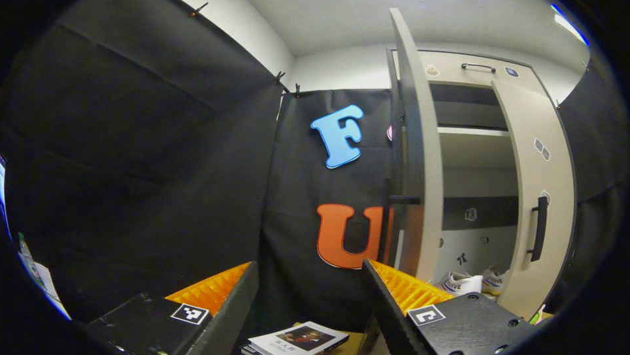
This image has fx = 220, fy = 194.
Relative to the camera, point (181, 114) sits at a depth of 20.8 inches.
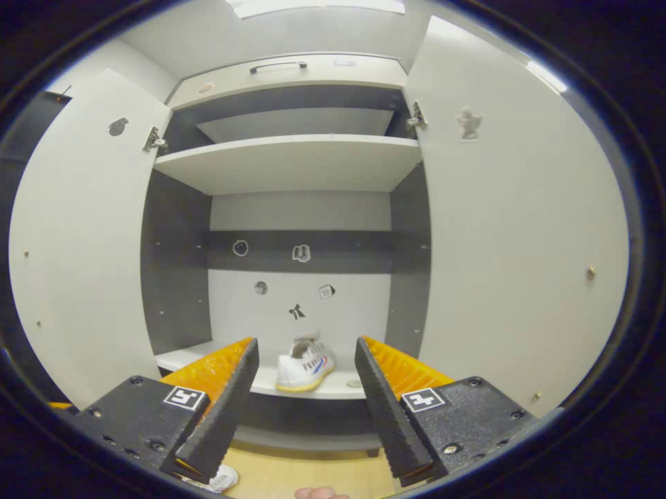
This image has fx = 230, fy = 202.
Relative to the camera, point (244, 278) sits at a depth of 21.0 inches.
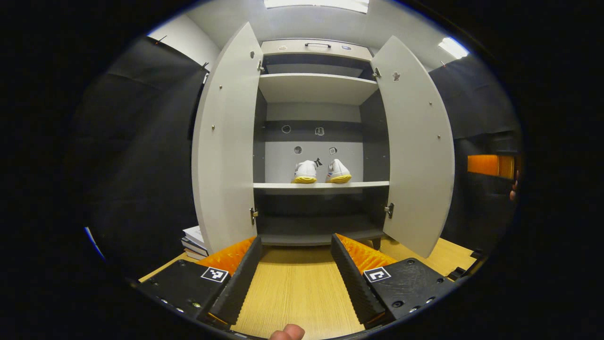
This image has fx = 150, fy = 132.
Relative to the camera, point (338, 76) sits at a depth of 17.1 inches.
